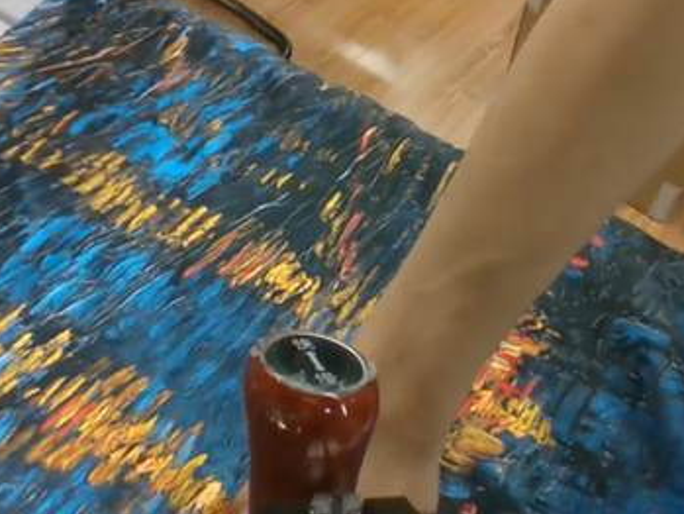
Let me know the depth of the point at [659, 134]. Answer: 29.0 cm
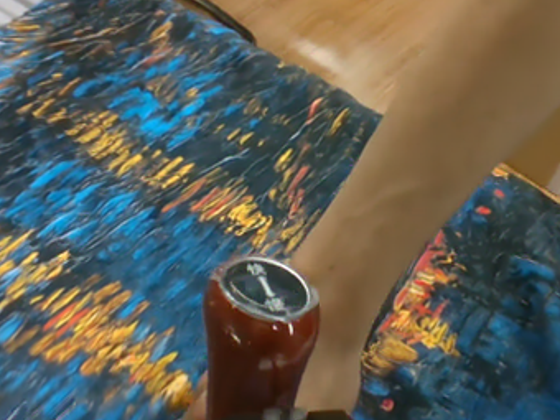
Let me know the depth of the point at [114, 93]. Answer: 63.5 cm
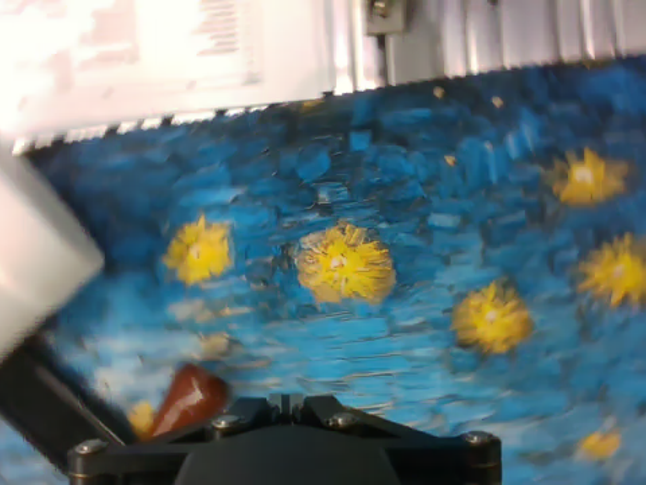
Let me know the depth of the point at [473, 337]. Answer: 41.6 cm
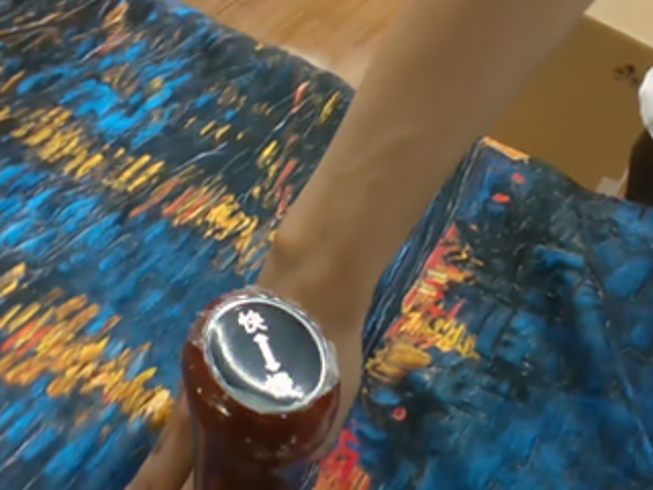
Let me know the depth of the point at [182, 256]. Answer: 57.8 cm
